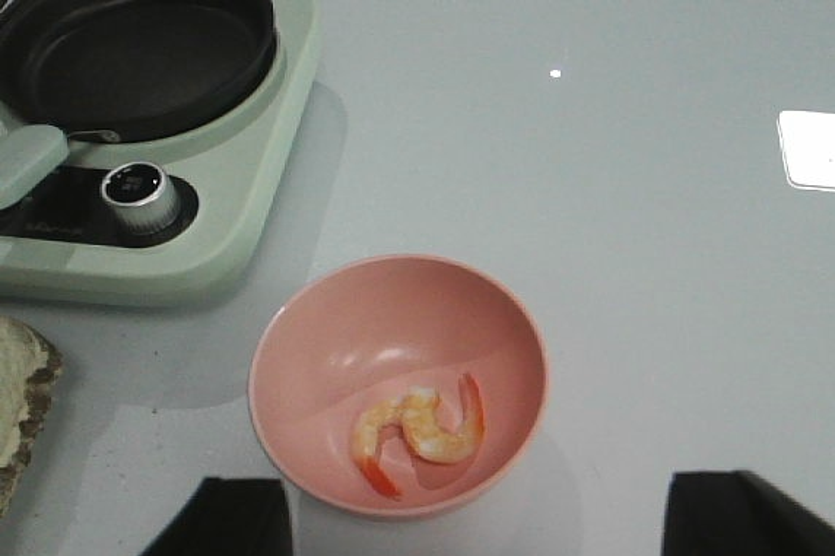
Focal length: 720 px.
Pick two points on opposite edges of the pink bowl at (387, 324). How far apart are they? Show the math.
Real size: about 13.2 cm
Edges: (248, 386), (546, 386)
Size in pixels = 546 - 248 = 298 px
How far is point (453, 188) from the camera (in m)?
0.47
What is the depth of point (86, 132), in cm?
39.0
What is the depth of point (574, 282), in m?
0.43
